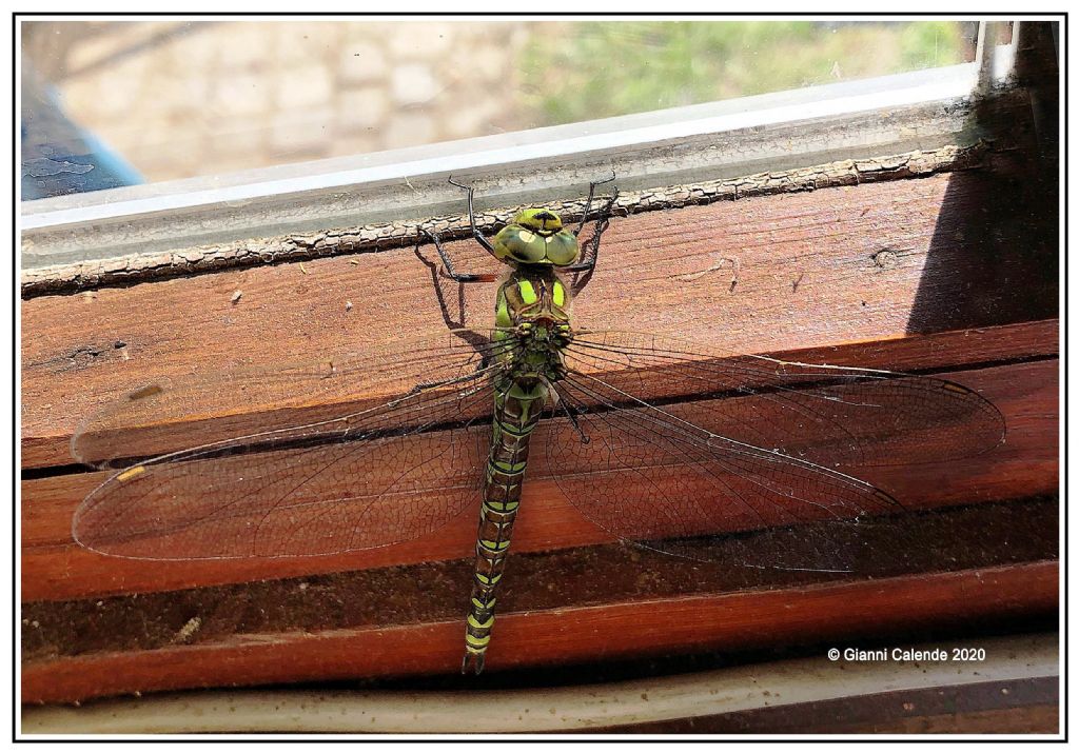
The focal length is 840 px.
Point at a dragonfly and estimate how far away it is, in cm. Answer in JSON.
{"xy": [505, 408], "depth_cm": 9.1}
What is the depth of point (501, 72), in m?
0.11
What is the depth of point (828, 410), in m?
0.09
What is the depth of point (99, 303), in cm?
9.2
